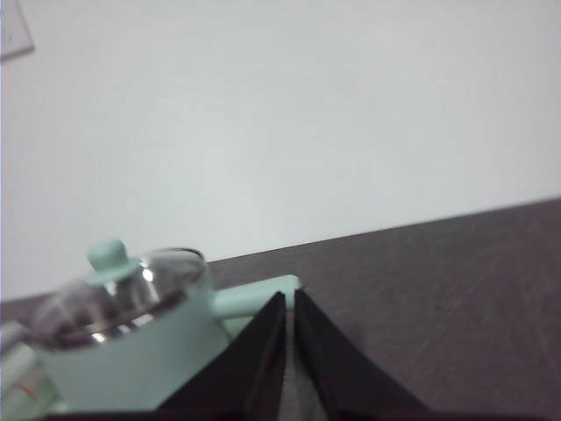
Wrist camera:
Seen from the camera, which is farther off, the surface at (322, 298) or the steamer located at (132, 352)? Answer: the surface at (322, 298)
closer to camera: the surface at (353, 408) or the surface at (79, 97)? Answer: the surface at (353, 408)
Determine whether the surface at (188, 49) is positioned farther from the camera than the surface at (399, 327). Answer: yes
